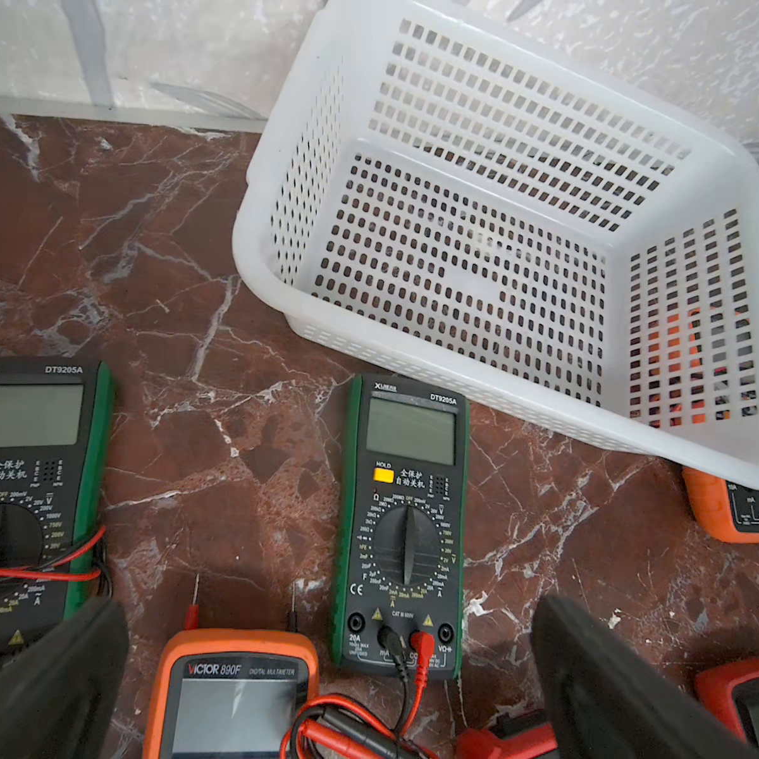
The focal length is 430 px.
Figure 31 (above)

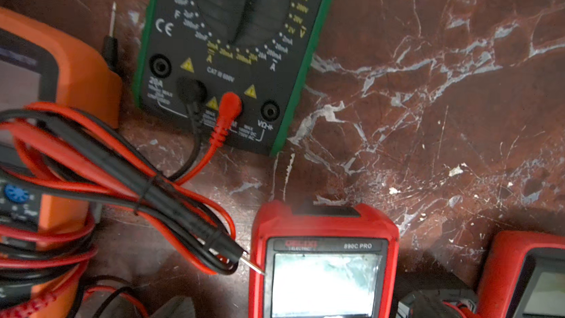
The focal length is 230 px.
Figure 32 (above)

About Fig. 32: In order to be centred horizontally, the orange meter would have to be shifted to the right.
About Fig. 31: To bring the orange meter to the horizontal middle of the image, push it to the right.
